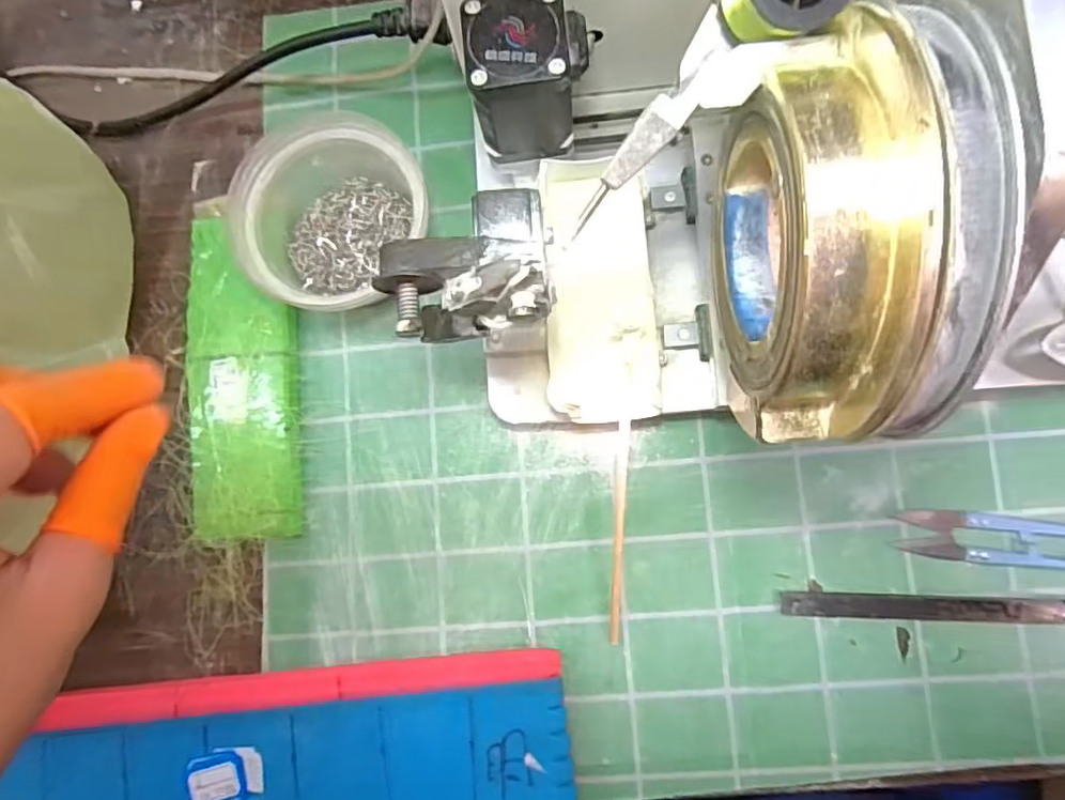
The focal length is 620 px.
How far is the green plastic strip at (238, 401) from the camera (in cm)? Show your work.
Edges: (222, 219), (234, 540)
True size ≈ 18.1 cm
Size in pixels = √((234 - 222)² + (540 - 219)²) = 321 px
Depth = focal length · true size / size in pixels = 620 · 18.1 / 321 = 35.0 cm
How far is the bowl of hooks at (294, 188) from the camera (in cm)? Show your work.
Edges: (224, 212), (428, 212)
True size ≈ 11.0 cm
Size in pixels = 428 - 224 = 204 px
Depth = focal length · true size / size in pixels = 620 · 11.0 / 204 = 33.4 cm
